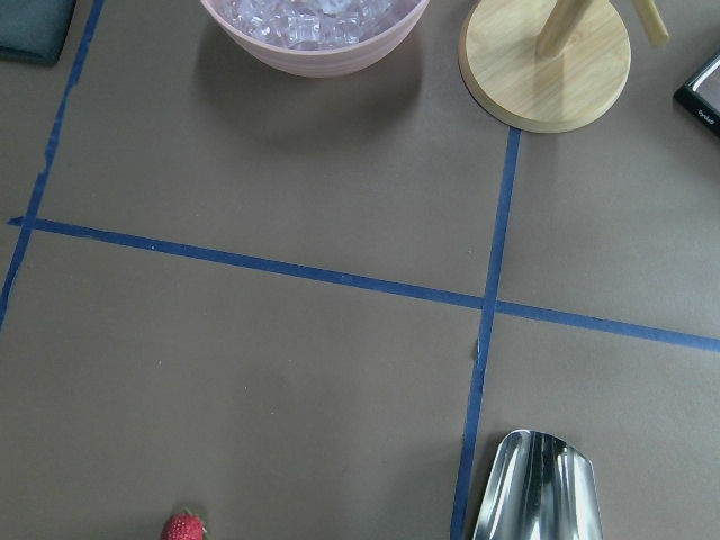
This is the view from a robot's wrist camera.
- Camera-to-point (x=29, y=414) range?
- Around 41.7 cm.
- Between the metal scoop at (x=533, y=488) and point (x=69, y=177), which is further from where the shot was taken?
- Probably point (x=69, y=177).
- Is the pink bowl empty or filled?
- Filled with clear cubes
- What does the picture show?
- A grey surface marked with blue tape lines, with a pink bowl of clear ice-like cubes, a round wooden stand, a shiny metal scoop-like object and a red strawberry around its edges.
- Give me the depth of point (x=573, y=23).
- The camera is 40.5 cm from point (x=573, y=23).
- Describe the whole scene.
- A grey surface is divided into sections by strips of blue tape. At the top are a dark folded cloth-like item, a pink bowl of clear cubes, a round wooden base with a post, and part of a black-edged object. At the bottom are a red strawberry and a shiny, curved metal object, both partly cut off by the frame.
